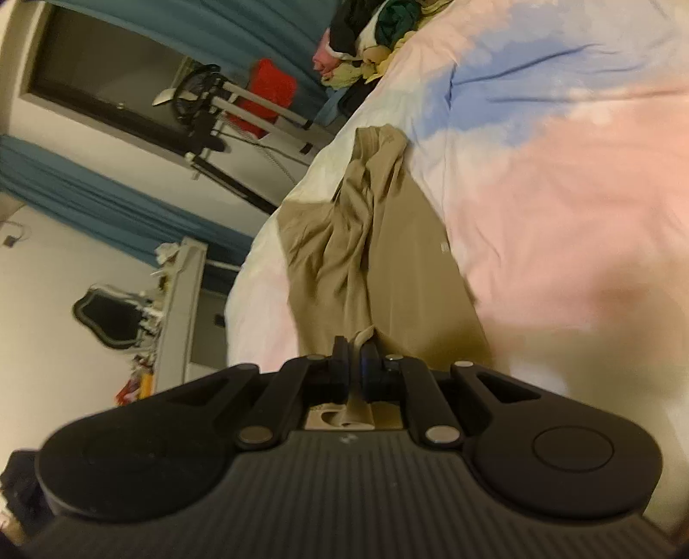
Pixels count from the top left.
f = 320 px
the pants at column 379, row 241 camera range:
393 millimetres
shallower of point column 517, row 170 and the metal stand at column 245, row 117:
point column 517, row 170
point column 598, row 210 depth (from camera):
204 millimetres
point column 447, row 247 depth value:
324 millimetres
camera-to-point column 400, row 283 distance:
343 millimetres
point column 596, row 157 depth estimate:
216 millimetres
